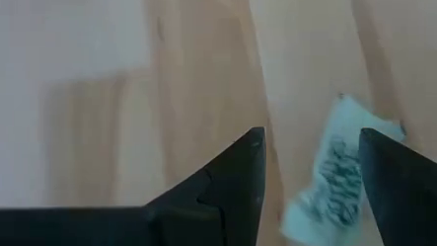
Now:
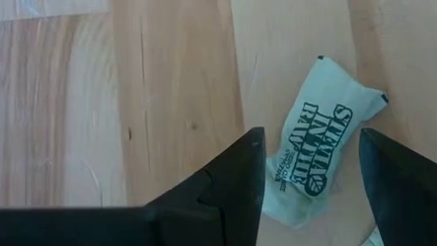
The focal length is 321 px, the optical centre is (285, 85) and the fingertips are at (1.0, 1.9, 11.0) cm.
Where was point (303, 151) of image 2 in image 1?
[335, 183]
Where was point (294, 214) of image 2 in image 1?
[329, 243]
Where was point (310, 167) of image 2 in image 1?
[342, 198]
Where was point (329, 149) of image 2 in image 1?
[358, 180]
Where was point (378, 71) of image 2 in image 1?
[393, 105]
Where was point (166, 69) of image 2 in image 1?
[205, 118]
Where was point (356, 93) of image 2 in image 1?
[375, 125]
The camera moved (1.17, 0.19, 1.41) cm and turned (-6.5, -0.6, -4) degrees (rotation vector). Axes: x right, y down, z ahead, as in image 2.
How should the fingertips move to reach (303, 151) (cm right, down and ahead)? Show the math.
In image 1: (335, 183)
Lens distortion: small
Without the rotation = (335, 183) rotated by (6.5, 0.6, 4) degrees = (331, 148)
Parallax in x = 331 − 303 = 28 px
Pixels from centre = 331 − 285 = 46 px
Depth = (focal length × move right − pixels from centre × move ahead) ÷ parallax = (321 × 1.17 − 46 × 1.41) ÷ 28 = (375.57 − 64.86) ÷ 28 = 310.71 ÷ 28 = 11.1 cm
Right of the camera = (x − centre x) × depth ÷ focal length = (303 − 285) × 11.1 ÷ 321 = 0.6 cm
Down from the camera = (y − centre y) × depth ÷ focal length = (151 − 85) × 11.1 ÷ 321 = 2.3 cm
From the fingertips = (right, down, depth) − fingertips = (0.6, 2.3, 11.1) − (1.0, 1.9, 11.0) = (-0.4, 0.4, 0.1) cm
If I closed now, would that point be between the fingertips? yes
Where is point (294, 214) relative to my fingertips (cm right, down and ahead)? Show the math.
In image 1: (329, 243)
Lens distortion: small
Without the rotation = (329, 243) rotated by (6.5, 0.6, 4) degrees = (321, 203)
Parallax in x = 321 − 294 = 27 px
Pixels from centre = 321 − 285 = 36 px
Depth = (focal length × move right − pixels from centre × move ahead) ÷ parallax = (321 × 1.17 − 36 × 1.41) ÷ 27 = (375.57 − 50.76) ÷ 27 = 324.81 ÷ 27 = 12.0 cm
Right of the camera = (x − centre x) × depth ÷ focal length = (294 − 285) × 12.0 ÷ 321 = 0.3 cm
Down from the camera = (y − centre y) × depth ÷ focal length = (214 − 85) × 12.0 ÷ 321 = 4.8 cm
From the fingertips = (right, down, depth) − fingertips = (0.3, 4.8, 12.0) − (1.0, 1.9, 11.0) = (-0.7, 2.9, 1.0) cm
If I closed now, would that point be between the fingertips? no
